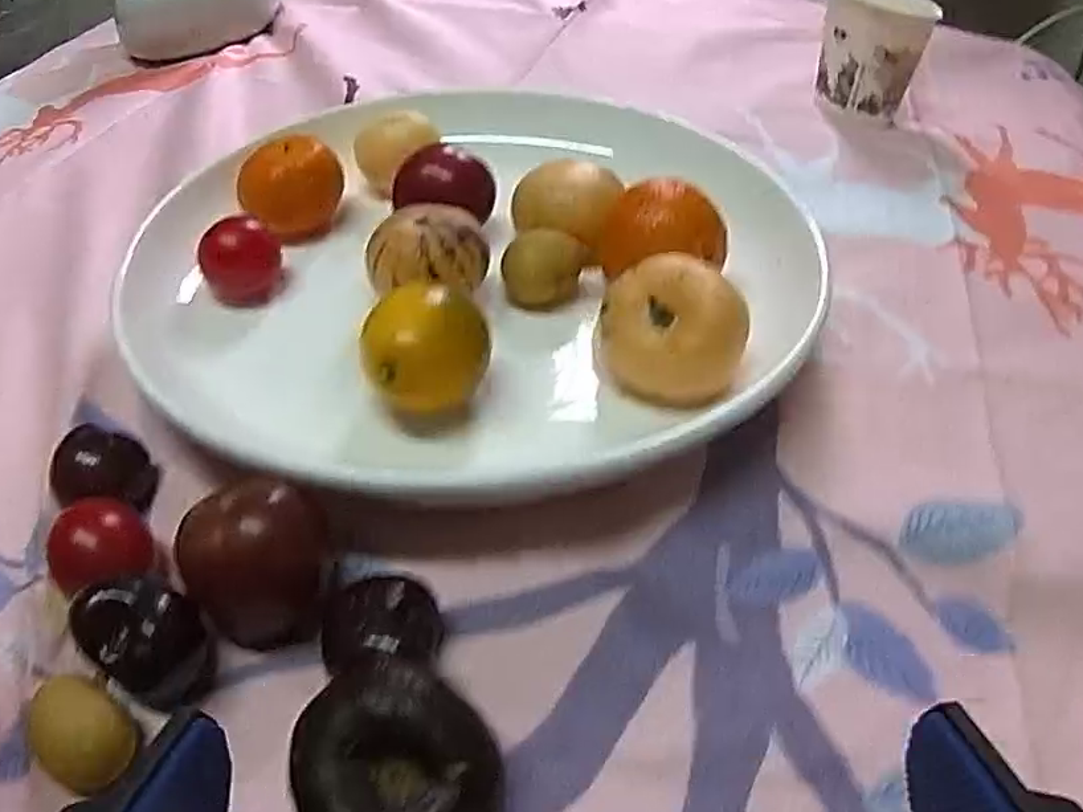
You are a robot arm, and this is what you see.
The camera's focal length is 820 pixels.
In image pixel coordinates, with x growing rightward, does the dark plum have a larger x value than the tan pear? Answer: no
If this scene were split into depth-ordered layers for compositing, would the layer for the dark plum sit below the layer for the small red fruit located at 240,258? Answer: no
For a grab at the centre of this view, which way would the grab be too far relative to the small red fruit located at 240,258, right or left? Answer: right
From the camera's view, to catch the red tomato located at 99,543 before it topples sideways into the tan pear, put the support on its right or left side? Answer: right
If the two were slid sideways, each keeping its distance from the camera, until they overlapped in the picture, which of the brown-red fruit located at 252,558 or the small red fruit located at 240,258 would be on top? Answer: the brown-red fruit
If you tore the picture into two strips with a vertical tear separating the red tomato located at 99,543 from the yellow fruit located at 425,346, which strip would the yellow fruit located at 425,346 be on, the right or left strip? Answer: right
